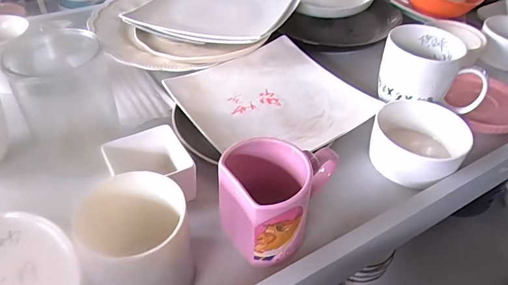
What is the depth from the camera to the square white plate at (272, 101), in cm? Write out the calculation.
Opposite edges: (163, 81), (383, 104)
Real span across the line of sight ≈ 27.8 cm
Span in the image = √((383 − 163)² + (104 − 81)²) = 221 px
Focal length ≈ 400 px
Depth = focal length × real span / span in the image = 400 × 27.8 / 221 = 50.3 cm
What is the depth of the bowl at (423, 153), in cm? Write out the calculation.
Opposite edges: (369, 144), (473, 144)
Real span across the line of sight ≈ 11.9 cm
Span in the image = 473 − 369 = 104 px
Depth = focal length × real span / span in the image = 400 × 11.9 / 104 = 45.8 cm
